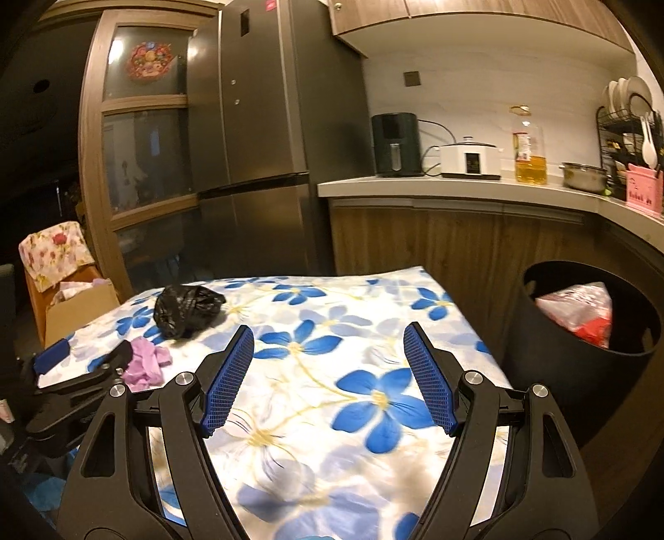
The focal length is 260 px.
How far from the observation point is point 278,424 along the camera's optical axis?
183mm

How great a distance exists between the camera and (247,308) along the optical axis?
386 millimetres

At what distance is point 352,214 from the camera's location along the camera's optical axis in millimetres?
892

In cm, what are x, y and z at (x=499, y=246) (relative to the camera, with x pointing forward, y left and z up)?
(64.8, -52.5, 5.4)

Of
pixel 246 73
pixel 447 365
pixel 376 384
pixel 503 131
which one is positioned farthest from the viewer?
pixel 503 131

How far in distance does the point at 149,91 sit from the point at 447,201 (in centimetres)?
155.1

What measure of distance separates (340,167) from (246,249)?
541 mm

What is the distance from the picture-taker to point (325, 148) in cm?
92.7

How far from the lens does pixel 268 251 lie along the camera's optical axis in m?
1.002

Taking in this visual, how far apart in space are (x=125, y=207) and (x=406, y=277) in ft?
4.137

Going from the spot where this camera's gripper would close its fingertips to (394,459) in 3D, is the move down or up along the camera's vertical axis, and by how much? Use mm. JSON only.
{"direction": "down", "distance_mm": 108}

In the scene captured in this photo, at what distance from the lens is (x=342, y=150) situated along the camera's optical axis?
3.388ft

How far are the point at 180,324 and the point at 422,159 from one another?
3.913 feet

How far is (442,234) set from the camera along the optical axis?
741 millimetres

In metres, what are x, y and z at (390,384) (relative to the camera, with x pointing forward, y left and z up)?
(0.220, -0.060, -0.116)

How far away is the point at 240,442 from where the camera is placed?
16.4cm

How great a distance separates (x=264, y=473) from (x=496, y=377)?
24.0 centimetres

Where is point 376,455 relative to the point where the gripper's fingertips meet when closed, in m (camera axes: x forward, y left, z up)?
(0.018, -0.035, -0.106)

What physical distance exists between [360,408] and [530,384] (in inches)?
7.02

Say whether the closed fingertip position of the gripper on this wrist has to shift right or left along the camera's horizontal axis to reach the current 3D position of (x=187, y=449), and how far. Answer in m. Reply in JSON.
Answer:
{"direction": "left", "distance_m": 0.037}

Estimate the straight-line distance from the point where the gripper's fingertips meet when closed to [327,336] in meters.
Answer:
0.179

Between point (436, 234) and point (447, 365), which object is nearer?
point (447, 365)

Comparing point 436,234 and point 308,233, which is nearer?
point 436,234

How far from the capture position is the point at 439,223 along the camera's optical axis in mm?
736

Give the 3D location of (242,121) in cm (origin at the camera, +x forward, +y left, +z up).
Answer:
(83.5, 33.8, 55.6)

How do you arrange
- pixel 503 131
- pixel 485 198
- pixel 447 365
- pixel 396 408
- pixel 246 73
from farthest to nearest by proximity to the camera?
pixel 503 131, pixel 246 73, pixel 485 198, pixel 396 408, pixel 447 365

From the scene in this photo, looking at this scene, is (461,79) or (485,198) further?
(461,79)
